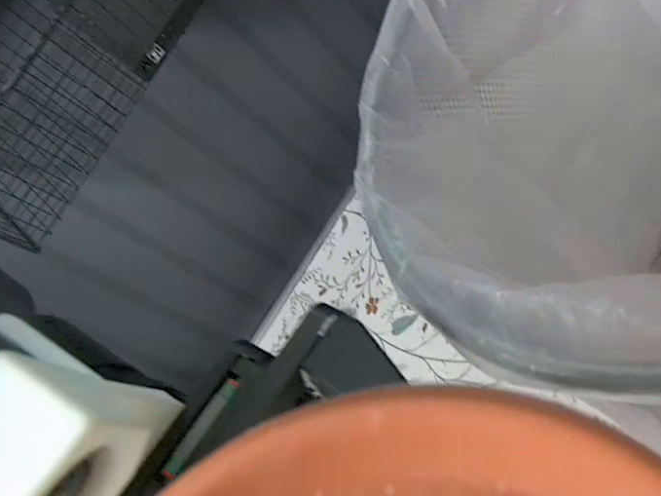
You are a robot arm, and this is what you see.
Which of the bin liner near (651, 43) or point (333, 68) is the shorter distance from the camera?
The bin liner near (651, 43) and point (333, 68) differ in depth, and the closer of them is the bin liner near (651, 43).
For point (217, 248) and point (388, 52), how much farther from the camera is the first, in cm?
Depth-wise, point (217, 248) exceeds point (388, 52) by 48.3 centimeters.
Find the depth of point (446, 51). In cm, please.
In camera coordinates, point (446, 51) has a depth of 30.0 centimeters.
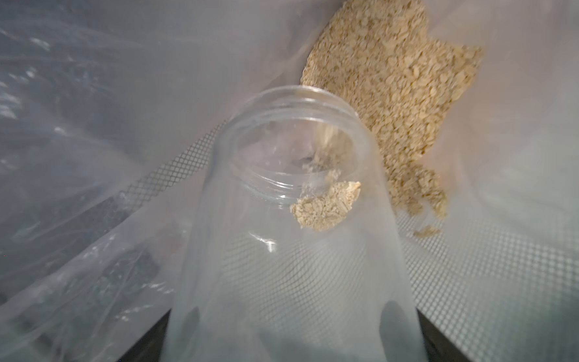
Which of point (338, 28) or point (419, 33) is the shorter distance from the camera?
Point (338, 28) and point (419, 33) differ in depth, and the closer of them is point (419, 33).
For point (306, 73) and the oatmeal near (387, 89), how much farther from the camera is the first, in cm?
Depth-wise, point (306, 73) exceeds the oatmeal near (387, 89) by 4.2 centimeters.
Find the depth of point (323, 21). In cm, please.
In camera coordinates, point (323, 21) has a depth of 23.2 centimeters.
